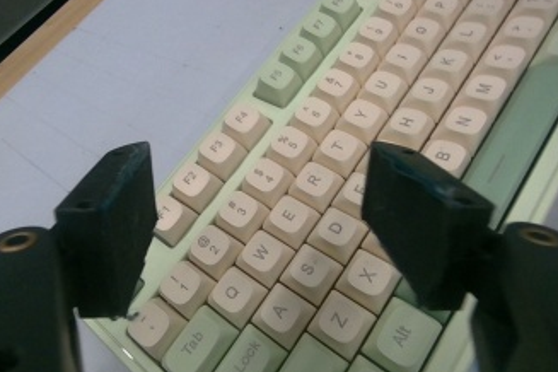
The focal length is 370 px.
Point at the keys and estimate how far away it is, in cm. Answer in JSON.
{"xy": [280, 236], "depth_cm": 14.9}
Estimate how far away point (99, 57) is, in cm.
30.7
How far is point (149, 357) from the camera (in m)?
0.14
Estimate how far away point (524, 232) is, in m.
0.07
